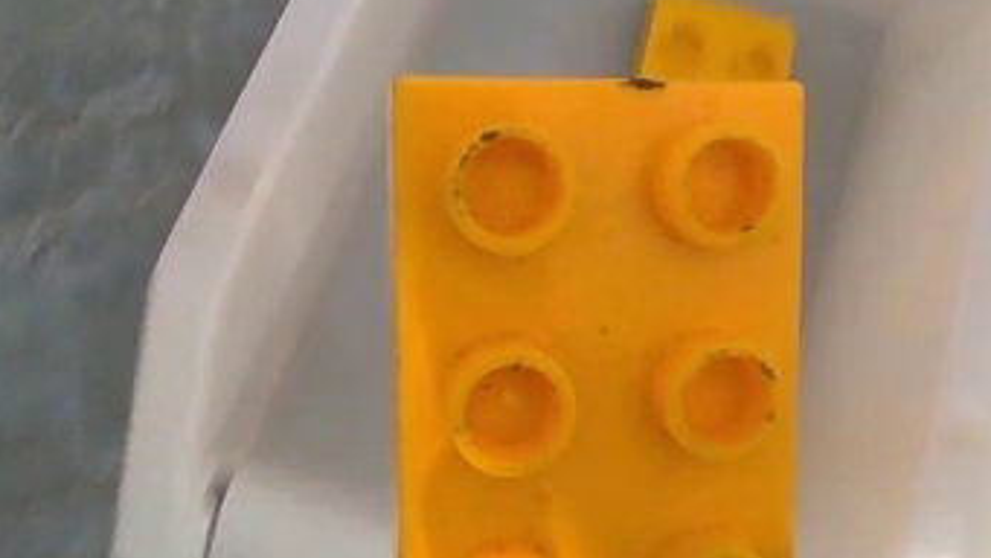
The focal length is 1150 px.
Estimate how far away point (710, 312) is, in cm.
8.6
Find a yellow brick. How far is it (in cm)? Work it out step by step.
Location: (594, 231)
Opposite edges: (399, 489), (794, 489)
Span in the image = 794 − 399 = 395 px
Physical span ≈ 3.0 cm
Depth = focal length × physical span ÷ span in the image = 1150 × 3.0 ÷ 395 = 8.7 cm
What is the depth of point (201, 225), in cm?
15.9
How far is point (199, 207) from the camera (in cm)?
16.0
